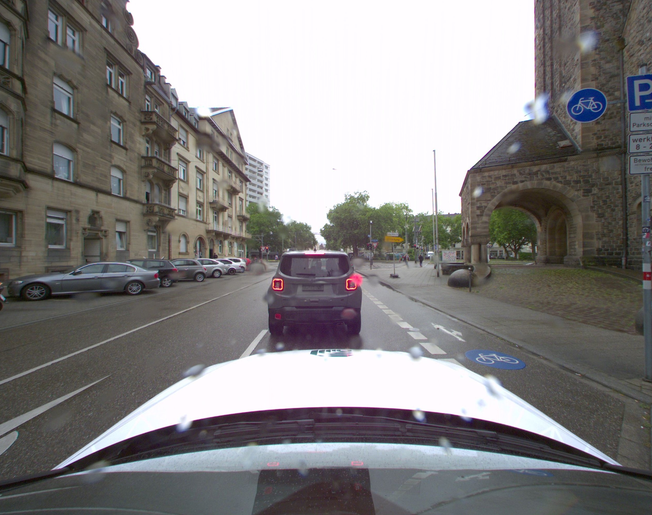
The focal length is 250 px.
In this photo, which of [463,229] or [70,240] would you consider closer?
[70,240]

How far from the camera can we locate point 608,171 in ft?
44.1

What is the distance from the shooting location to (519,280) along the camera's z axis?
1125 centimetres

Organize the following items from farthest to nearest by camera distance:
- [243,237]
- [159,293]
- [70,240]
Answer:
1. [243,237]
2. [70,240]
3. [159,293]

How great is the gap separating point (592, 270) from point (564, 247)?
5.51 metres

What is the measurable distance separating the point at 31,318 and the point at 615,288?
59.0 feet

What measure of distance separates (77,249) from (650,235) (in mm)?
29618

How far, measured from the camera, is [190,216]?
27.1m

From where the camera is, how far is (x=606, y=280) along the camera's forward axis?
10181mm

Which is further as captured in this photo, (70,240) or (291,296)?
(70,240)

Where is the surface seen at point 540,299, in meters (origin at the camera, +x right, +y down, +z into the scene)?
(6.61, 1.28, 7.77)

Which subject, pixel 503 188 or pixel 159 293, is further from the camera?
pixel 503 188

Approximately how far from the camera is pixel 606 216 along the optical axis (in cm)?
1350

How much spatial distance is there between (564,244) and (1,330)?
88.8 ft

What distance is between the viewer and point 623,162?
296cm

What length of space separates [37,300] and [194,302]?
5699mm

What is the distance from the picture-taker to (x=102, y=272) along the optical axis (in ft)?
34.0

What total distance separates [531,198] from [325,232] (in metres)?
58.9

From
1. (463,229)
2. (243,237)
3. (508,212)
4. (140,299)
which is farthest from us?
(508,212)

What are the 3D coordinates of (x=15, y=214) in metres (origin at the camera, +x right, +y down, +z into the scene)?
(-14.58, -2.01, 11.90)

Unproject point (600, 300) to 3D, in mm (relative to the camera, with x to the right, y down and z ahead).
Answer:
(7794, 1206, 7139)

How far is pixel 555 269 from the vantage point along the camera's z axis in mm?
13887

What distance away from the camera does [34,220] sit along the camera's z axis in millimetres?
12479
